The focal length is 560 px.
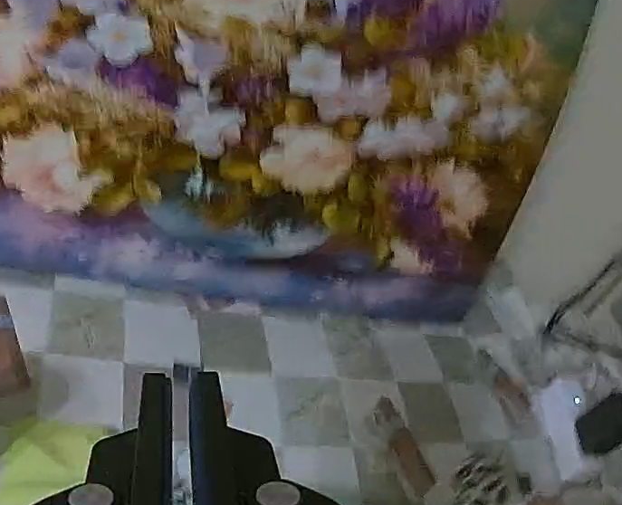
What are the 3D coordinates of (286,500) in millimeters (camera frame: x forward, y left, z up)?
(74, 2, -35)

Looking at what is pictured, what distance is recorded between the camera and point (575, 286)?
2.511 ft

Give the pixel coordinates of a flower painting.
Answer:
(220, 49)

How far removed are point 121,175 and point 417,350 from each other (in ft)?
1.097

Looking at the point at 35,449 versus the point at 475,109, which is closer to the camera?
the point at 35,449

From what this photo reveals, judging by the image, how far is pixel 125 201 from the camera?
42.4 cm

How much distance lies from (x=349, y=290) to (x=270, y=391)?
0.138 m

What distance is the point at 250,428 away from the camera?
41.4cm

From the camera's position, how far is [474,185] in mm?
518

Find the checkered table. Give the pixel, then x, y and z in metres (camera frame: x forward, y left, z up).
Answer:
(311, 348), at (0.499, -0.001, -0.086)

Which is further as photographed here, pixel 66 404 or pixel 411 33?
pixel 411 33

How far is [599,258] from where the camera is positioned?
29.39 inches

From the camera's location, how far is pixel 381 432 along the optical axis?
46.1 cm

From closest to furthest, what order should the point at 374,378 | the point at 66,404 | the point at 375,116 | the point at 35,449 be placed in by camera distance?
the point at 35,449 < the point at 66,404 < the point at 375,116 < the point at 374,378

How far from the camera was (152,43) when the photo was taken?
1.202 ft

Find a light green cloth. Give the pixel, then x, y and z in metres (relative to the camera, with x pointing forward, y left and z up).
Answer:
[39,456], at (0.325, 0.177, -0.141)

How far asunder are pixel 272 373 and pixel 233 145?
7.48 inches

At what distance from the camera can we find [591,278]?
76.6cm

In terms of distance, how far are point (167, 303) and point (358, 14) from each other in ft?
0.947

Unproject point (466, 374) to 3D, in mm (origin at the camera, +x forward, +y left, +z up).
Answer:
(559, -167, -124)
